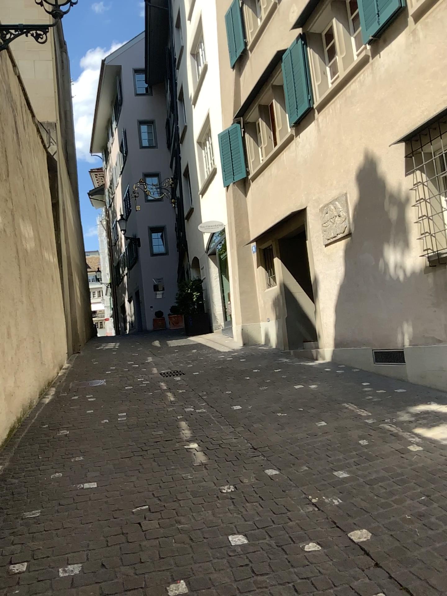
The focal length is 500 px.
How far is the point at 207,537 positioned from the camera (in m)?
2.76

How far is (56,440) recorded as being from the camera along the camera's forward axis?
456 centimetres

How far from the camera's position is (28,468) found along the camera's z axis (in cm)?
392

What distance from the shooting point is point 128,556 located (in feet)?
8.57

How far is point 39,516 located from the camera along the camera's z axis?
3.10 m

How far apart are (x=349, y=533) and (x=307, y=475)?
0.82 m

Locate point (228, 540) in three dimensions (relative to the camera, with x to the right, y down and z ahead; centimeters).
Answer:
(2, 134, 272)

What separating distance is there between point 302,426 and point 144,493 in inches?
71.3

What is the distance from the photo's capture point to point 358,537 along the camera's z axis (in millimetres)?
2686

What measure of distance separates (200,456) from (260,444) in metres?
0.55

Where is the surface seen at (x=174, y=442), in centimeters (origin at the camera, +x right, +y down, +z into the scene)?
(-44, 129, 439)

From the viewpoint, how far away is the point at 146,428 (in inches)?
190

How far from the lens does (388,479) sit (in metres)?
3.37

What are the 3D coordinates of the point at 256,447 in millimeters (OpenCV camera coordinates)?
(267, 1270, 4188)

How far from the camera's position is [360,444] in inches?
159
